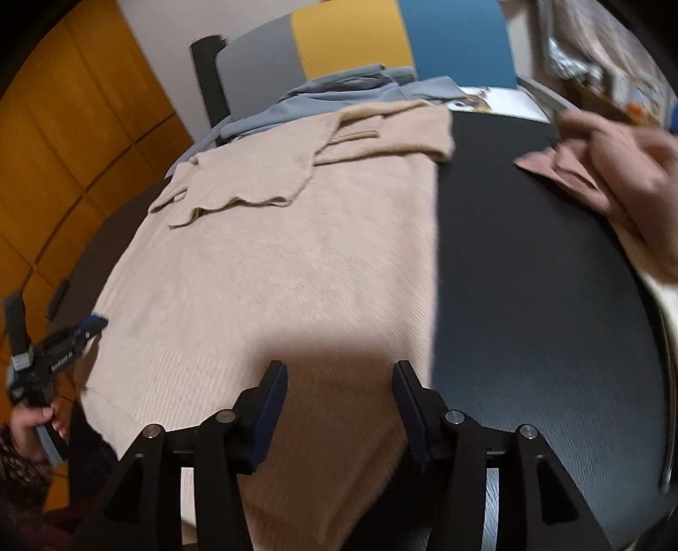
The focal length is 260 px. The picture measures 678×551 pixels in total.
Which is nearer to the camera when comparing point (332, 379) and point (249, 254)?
point (332, 379)

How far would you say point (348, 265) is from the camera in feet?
0.556

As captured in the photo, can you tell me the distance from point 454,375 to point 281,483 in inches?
4.14

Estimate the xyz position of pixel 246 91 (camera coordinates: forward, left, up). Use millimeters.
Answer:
(762, 365, 831)

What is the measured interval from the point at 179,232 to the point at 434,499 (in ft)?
1.158

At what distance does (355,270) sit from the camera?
0.541 feet

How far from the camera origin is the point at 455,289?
5.96 inches

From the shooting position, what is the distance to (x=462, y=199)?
0.194 meters

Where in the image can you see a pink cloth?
(593,178)

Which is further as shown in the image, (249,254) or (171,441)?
(249,254)

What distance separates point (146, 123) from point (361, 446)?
1.636 m

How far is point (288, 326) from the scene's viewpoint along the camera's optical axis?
0.154 m

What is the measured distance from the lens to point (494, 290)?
0.143 metres

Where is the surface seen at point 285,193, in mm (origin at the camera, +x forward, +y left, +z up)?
(233, 50, 100)

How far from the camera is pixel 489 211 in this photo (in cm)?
17.9

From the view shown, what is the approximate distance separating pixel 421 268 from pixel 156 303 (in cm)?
23.5

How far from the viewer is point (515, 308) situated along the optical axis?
13.2 centimetres
